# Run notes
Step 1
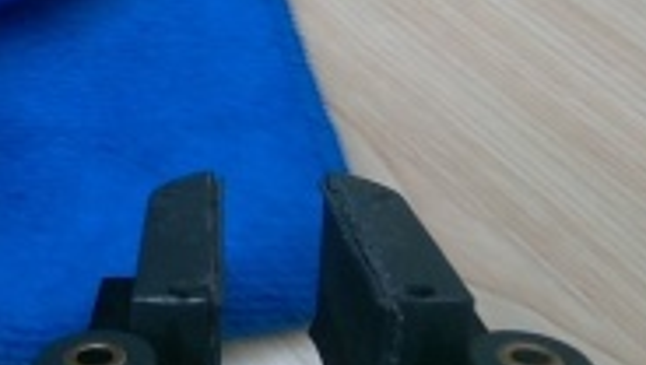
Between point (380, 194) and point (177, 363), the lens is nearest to point (177, 363).
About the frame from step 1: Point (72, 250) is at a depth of 13 cm.
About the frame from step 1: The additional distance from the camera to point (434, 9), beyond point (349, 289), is 12 cm.
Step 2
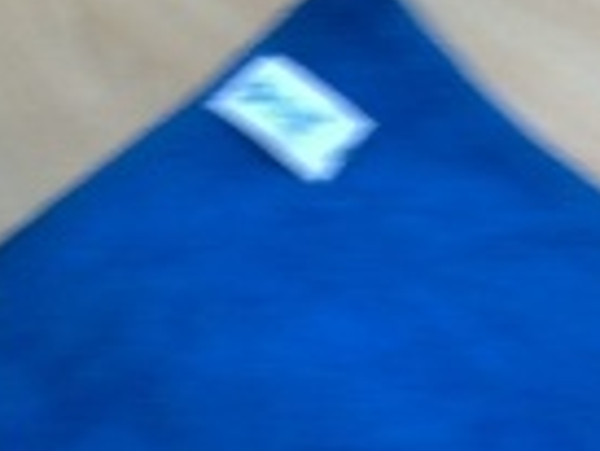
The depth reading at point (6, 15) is 30 cm.
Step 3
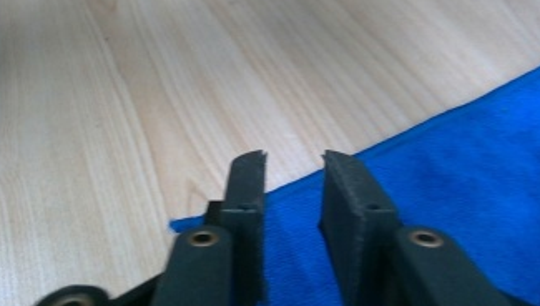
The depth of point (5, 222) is 15 cm.
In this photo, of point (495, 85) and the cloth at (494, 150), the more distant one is point (495, 85).
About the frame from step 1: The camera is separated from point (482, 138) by 18 cm.
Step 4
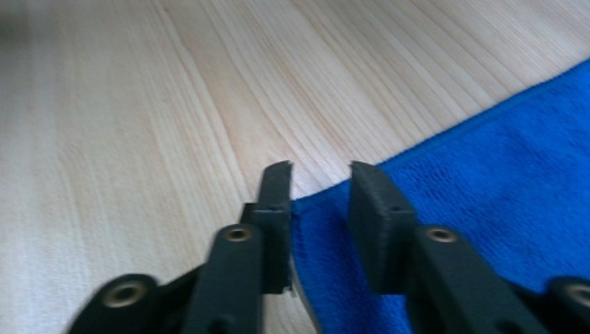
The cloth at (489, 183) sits 12 cm from the camera.
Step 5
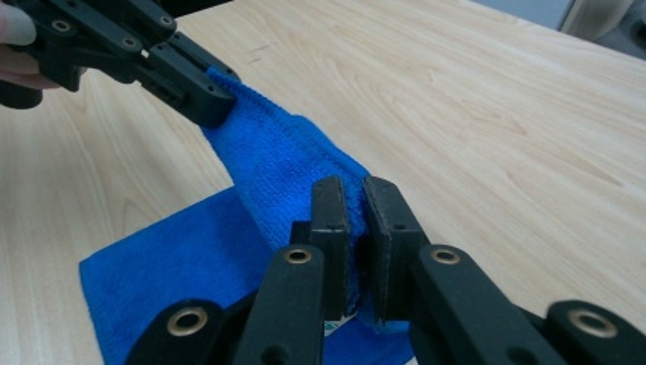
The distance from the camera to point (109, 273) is 19 cm.
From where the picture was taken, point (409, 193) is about 23 cm away.
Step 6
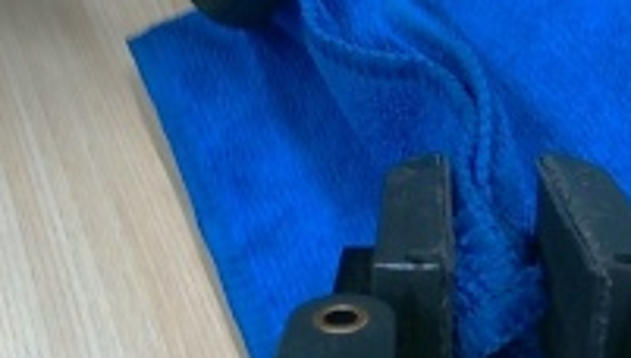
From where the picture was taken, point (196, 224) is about 18 cm away.
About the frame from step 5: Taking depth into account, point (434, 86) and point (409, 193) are 14 cm apart.
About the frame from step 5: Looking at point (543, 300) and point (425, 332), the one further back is point (543, 300).
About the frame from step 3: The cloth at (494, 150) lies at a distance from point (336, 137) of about 7 cm.
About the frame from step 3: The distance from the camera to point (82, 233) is 15 cm.
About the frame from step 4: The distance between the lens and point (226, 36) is 16 cm.
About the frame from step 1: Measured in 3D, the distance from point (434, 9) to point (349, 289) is 13 cm.
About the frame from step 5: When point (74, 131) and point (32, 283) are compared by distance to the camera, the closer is point (32, 283).
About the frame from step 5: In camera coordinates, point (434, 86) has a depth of 32 cm.
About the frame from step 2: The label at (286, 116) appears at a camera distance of 25 cm.
